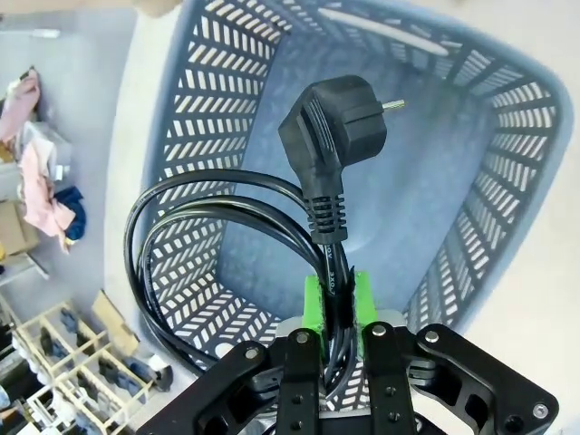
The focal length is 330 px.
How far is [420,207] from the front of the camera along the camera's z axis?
10.46 inches

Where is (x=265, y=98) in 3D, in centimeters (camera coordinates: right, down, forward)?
(-2.4, -11.4, 28.8)

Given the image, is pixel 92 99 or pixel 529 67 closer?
pixel 529 67

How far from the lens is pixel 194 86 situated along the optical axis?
20.6 centimetres

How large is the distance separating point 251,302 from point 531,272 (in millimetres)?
295

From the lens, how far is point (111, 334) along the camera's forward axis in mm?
2215

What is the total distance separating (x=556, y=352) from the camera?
9.70 inches

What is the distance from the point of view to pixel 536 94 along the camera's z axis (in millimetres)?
127

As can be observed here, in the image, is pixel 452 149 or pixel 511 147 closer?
pixel 511 147

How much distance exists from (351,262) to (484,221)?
144 mm

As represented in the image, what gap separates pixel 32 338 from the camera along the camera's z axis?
7.213 ft

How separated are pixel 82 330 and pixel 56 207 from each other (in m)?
1.073

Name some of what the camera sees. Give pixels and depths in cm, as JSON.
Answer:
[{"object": "basket", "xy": [208, 110], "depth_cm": 23.3}]

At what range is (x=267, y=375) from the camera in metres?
0.098

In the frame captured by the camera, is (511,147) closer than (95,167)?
Yes

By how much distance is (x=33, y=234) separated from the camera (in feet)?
7.428

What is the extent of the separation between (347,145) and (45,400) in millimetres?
4517

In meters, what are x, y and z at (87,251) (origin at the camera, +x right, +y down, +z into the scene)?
(-1.447, 0.205, 2.022)
